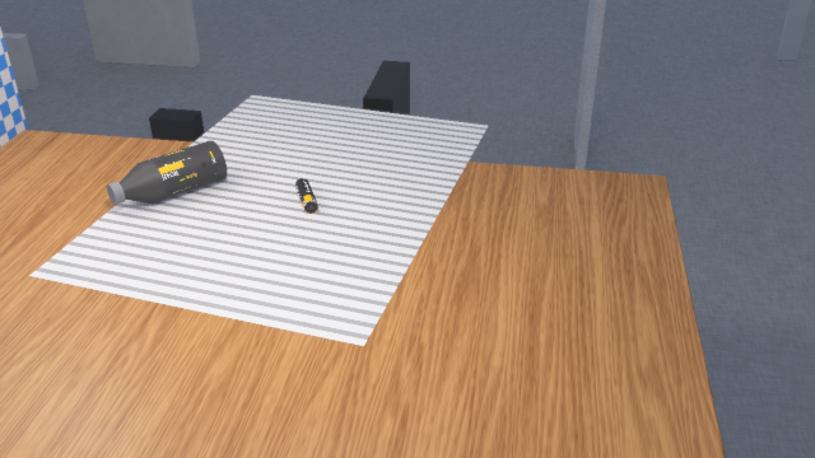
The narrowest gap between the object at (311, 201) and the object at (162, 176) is 10.3 cm.
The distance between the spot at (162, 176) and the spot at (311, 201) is 21.1 cm.
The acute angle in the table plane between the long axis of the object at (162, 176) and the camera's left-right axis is 39 deg.
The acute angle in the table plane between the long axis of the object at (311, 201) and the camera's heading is 17 deg.
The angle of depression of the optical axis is 32 deg.
